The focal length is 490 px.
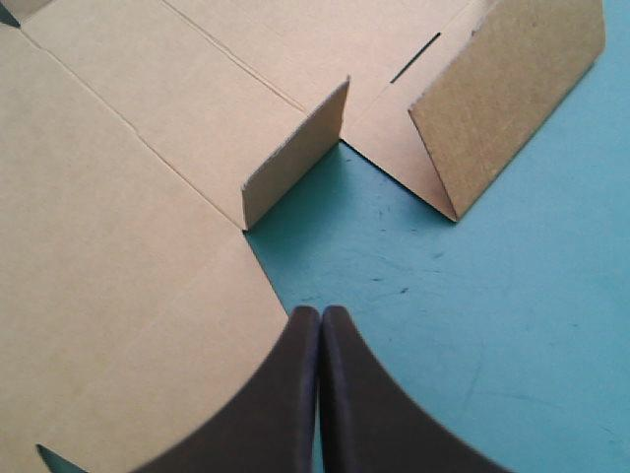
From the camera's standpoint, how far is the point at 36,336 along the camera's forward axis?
327 mm

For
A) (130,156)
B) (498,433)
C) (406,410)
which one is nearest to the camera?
(406,410)

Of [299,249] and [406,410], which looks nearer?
[406,410]

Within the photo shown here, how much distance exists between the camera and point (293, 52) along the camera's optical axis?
38.6cm

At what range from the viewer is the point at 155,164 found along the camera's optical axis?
1.194 ft

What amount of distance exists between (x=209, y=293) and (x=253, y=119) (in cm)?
13.4

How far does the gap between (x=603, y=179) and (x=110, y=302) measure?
1.103 feet

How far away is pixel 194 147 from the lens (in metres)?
0.365

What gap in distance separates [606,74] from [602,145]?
2.27 inches

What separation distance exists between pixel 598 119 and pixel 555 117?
2.7cm

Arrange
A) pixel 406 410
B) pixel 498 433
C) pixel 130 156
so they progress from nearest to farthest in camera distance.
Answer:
pixel 406 410, pixel 498 433, pixel 130 156

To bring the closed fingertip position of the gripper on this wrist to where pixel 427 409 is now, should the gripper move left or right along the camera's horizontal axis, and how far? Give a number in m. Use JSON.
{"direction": "right", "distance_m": 0.065}

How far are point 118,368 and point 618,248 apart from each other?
32.3cm

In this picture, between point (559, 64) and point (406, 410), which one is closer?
point (406, 410)

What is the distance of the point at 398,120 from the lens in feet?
1.161

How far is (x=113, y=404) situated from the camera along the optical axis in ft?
1.005

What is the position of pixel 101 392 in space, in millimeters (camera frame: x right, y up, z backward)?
(-134, -113, -309)

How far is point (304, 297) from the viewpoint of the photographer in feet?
1.039

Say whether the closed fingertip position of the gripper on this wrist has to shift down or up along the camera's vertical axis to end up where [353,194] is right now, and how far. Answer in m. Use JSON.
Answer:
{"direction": "up", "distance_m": 0.045}

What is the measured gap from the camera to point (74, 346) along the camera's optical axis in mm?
322

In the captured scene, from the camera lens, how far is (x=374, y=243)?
323 mm

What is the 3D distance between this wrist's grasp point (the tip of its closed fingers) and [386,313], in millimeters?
192

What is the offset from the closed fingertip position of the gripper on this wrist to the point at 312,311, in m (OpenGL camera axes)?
(-0.002, 0.009, 0.009)

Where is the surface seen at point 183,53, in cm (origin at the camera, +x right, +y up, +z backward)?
(-10.6, 13.0, -39.7)

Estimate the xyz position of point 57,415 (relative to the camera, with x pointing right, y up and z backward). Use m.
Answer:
(-0.161, -0.126, -0.308)

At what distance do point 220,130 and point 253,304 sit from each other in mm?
135
